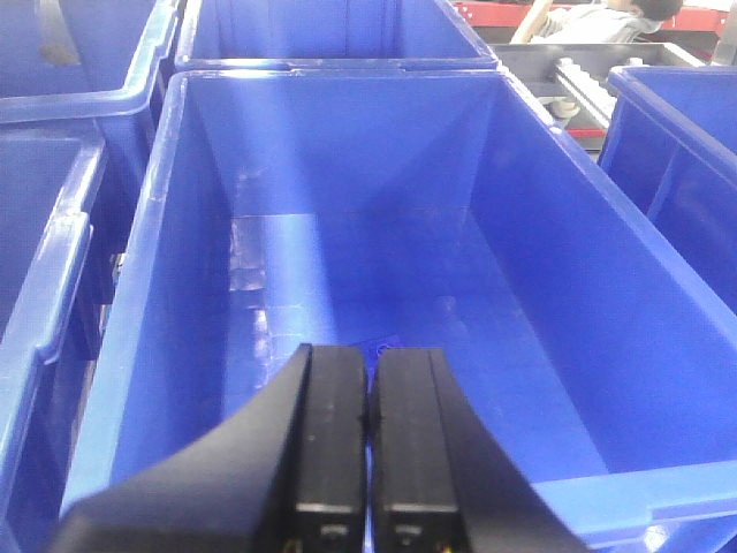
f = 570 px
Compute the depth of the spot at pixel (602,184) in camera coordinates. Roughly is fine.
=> About 440mm.
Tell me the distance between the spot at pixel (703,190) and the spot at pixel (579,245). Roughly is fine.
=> About 140mm.
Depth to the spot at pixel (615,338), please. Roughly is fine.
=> About 416mm.
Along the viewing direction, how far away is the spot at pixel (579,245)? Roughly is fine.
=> About 460mm.
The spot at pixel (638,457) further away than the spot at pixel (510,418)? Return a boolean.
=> False
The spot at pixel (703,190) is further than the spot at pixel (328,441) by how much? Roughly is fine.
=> About 411mm.
